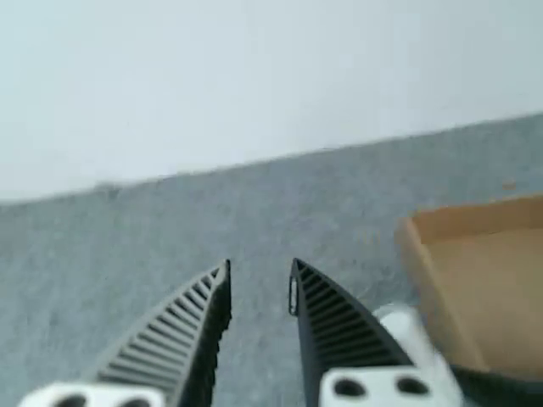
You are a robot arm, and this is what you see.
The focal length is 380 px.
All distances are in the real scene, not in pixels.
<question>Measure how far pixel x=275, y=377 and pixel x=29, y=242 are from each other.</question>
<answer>Somewhere around 0.329 m.</answer>
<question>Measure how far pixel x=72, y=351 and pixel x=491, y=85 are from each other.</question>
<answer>Somewhere around 0.563 m.</answer>
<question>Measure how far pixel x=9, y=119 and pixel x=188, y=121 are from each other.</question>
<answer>Somewhere around 0.204 m.</answer>
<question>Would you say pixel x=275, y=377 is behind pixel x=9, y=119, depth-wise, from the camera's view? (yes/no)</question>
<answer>no</answer>
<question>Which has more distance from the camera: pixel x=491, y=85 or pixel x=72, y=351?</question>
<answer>Pixel x=491, y=85 is the more distant one.</answer>
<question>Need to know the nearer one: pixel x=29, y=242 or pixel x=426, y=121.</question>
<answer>It looks like pixel x=29, y=242 is nearer.</answer>
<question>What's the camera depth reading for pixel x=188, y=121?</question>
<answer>0.470 m, roughly.</answer>
